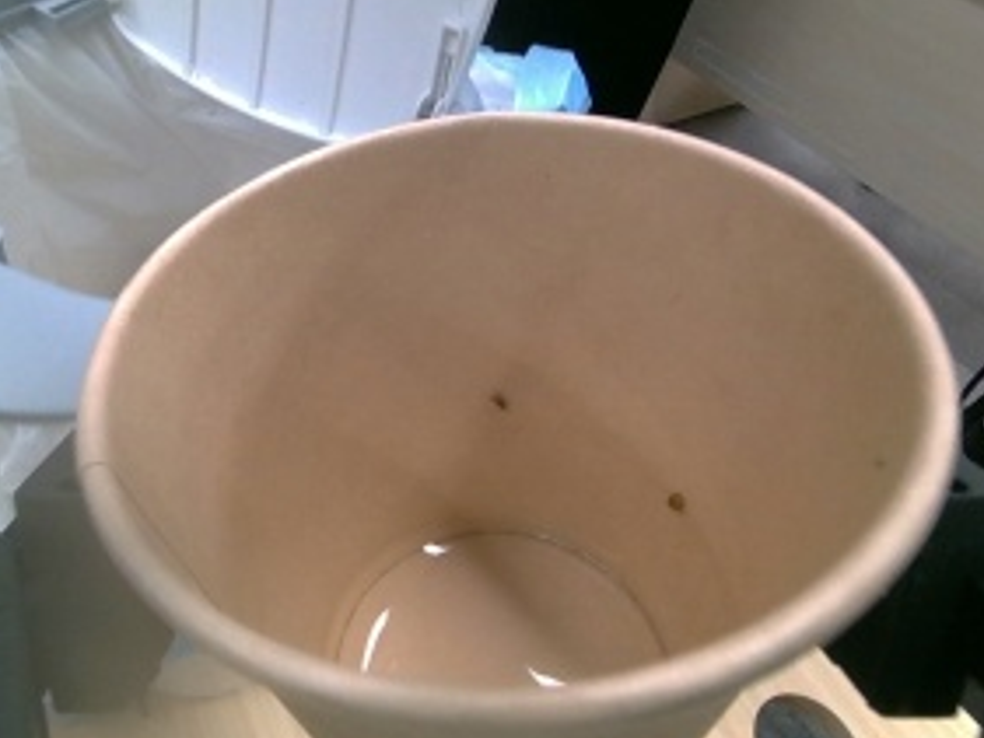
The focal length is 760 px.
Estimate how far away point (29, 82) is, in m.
0.285
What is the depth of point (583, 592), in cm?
13.6
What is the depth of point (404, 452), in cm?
13.3
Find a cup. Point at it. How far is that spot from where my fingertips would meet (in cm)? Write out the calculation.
Where the fingertips would meet: pixel (461, 393), depth: about 11.2 cm
Cup: pixel (520, 456), depth: about 13.8 cm
Ahead = object depth - fingertip depth = 13.8 - 11.2 = 2.6 cm
Right of the fingertips: about 1.3 cm
Down from the fingertips: about 1.3 cm
Straight-line distance = sqrt(ahead^2 + right^2 + down^2) = sqrt(2.6^2 + 1.3^2 + 1.3^2) = 3.2 cm
